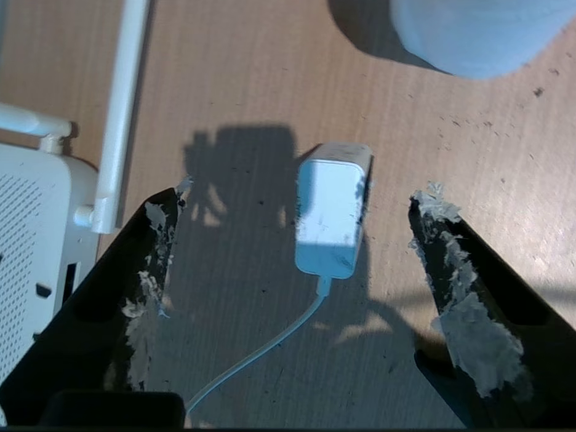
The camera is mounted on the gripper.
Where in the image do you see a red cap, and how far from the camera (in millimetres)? I can't see the red cap here.
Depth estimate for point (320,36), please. 240 mm.
